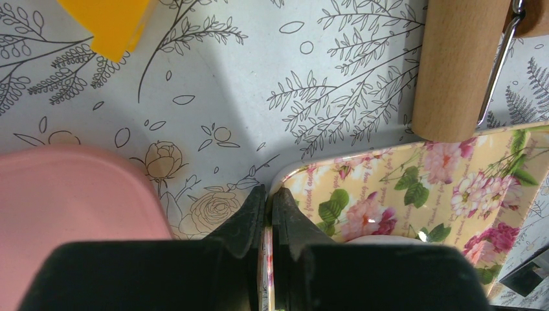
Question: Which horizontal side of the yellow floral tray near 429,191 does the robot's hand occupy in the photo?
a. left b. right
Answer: a

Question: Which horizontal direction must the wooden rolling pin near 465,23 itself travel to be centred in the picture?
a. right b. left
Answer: b

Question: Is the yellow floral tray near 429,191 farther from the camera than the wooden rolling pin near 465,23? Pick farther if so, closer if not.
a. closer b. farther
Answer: b

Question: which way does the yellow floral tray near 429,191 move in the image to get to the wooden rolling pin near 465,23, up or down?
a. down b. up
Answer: b

